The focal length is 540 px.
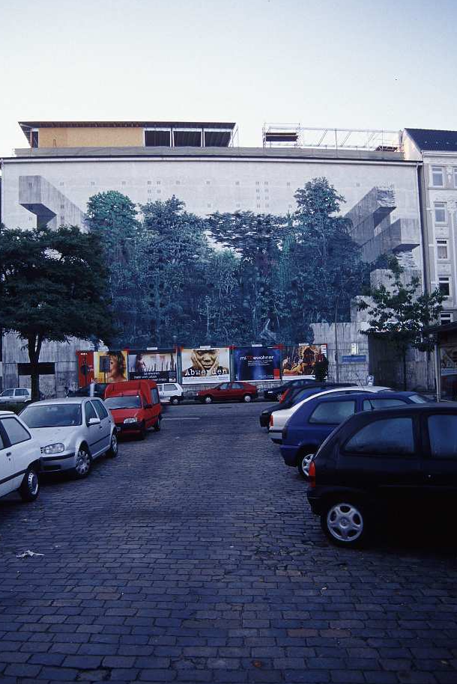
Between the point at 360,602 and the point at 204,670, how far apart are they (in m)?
1.61

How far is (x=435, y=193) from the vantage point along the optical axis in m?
47.7

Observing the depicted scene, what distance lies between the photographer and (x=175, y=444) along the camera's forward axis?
16023 mm

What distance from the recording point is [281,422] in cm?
1278

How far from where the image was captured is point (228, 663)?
3.50m

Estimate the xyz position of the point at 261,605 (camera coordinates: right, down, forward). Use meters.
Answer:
(0.28, 2.19, 4.39)

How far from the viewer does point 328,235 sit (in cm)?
4661

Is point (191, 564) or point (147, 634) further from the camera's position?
point (191, 564)

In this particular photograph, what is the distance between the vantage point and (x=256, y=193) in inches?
1836

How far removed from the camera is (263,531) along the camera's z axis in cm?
652

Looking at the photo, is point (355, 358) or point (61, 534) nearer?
point (61, 534)

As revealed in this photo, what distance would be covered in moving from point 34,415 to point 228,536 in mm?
6663

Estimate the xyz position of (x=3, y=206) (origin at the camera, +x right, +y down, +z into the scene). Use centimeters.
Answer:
(-1862, -1123, 4439)

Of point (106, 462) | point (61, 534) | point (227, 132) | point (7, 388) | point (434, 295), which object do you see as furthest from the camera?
point (227, 132)

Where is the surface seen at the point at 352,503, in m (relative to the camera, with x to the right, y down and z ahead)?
(1.35, 1.75, 5.77)

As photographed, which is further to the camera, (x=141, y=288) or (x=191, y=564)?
(x=141, y=288)

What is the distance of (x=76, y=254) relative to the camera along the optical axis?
2457cm

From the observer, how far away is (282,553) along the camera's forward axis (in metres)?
5.71

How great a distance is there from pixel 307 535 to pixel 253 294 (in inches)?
1542

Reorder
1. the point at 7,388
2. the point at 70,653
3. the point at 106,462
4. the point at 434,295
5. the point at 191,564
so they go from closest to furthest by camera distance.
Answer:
the point at 70,653 → the point at 191,564 → the point at 106,462 → the point at 434,295 → the point at 7,388

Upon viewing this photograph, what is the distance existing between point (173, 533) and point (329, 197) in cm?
4423

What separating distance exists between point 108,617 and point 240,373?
3830 cm

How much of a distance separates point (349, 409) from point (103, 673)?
6.59m
